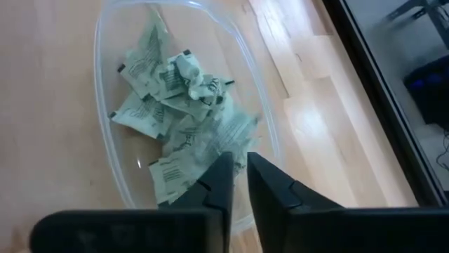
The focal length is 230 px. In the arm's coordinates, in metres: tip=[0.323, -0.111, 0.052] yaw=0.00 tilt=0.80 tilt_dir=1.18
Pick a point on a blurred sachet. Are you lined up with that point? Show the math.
Blurred sachet: pixel (235, 130)
Going straight down, the gripper lands at: (204, 180)
Offset right in the picture ~ 0.006 m
Offset up in the picture ~ 0.025 m
Picture right, in the arm's axes = (cos(yaw), sin(yaw)) = (cos(0.00), sin(0.00)) = (1.000, 0.000)
Picture up, in the arm's axes = (-sin(yaw), cos(yaw)) = (0.000, 1.000)
Move = offset right * picture right + offset up * picture up = 0.006 * (1.000, 0.000) + 0.025 * (0.000, 1.000) = (0.006, 0.025) m
Target = tip + move = (0.323, -0.111) + (0.006, 0.025) = (0.329, -0.086) m
Length of the move = sqrt(0.006**2 + 0.025**2) = 0.026 m
Lined up (within 0.02 m)? 0.026 >= 0.02, so no
